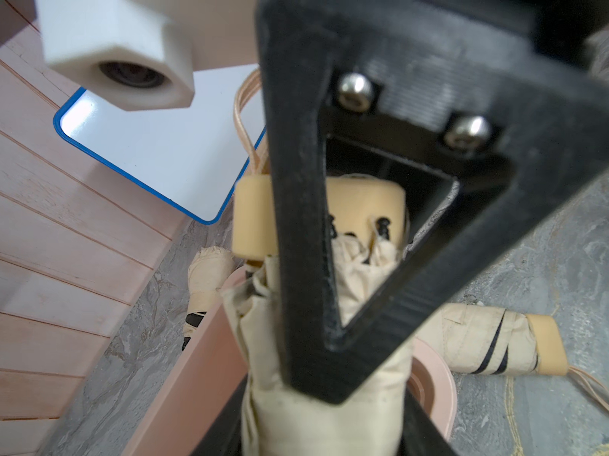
### nearer the camera? the spot at <64, 425> or the spot at <524, 357>
(A) the spot at <64, 425>
(B) the spot at <524, 357>
B

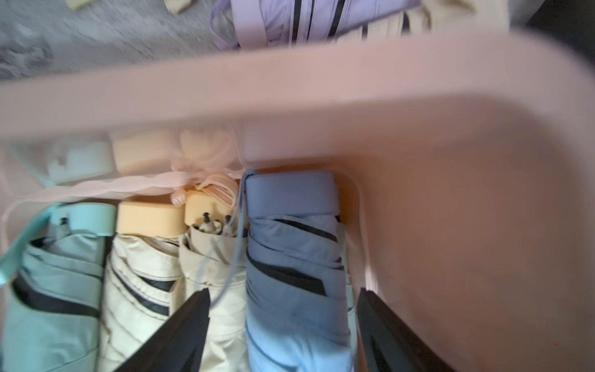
### nearer the camera? the spot at <376, 343> or the spot at <100, 309>
(A) the spot at <100, 309>
(B) the spot at <376, 343>
B

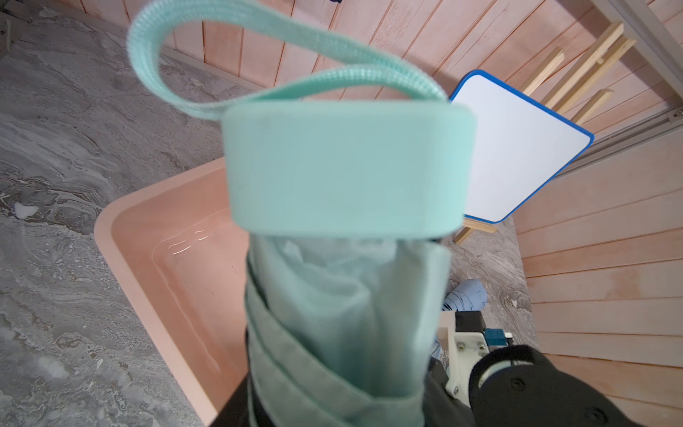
### nearer the camera? the spot at <248, 384> or the spot at <456, 34>
(A) the spot at <456, 34>
(B) the spot at <248, 384>
B

